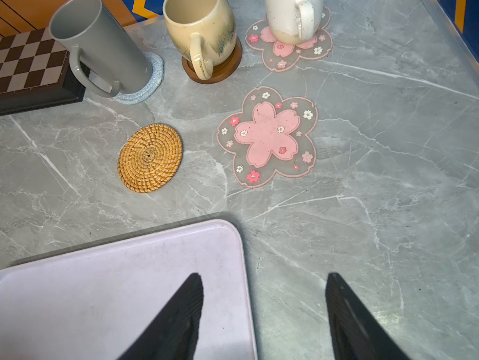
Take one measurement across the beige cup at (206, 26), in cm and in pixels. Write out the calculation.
Real span ~ 9.5 cm
Edges: (172, 41), (233, 16)
Span in pixels = sqrt((233 - 172)**2 + (41 - 16)**2) = 66 px
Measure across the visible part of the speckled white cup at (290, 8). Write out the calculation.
Real span ~ 8.6 cm
Edges: (265, 8), (323, 8)
Span in pixels = 323 - 265 = 58 px
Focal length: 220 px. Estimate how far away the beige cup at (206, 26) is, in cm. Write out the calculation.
Distance = focal length * real span / span in pixels = 220 * 9.5 / 66 = 31.7 cm
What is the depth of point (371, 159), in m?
0.293
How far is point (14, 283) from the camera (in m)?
0.312
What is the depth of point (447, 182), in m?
0.269
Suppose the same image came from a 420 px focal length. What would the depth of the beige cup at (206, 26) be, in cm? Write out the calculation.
Distance = focal length * real span / span in pixels = 420 * 9.5 / 66 = 60.5 cm
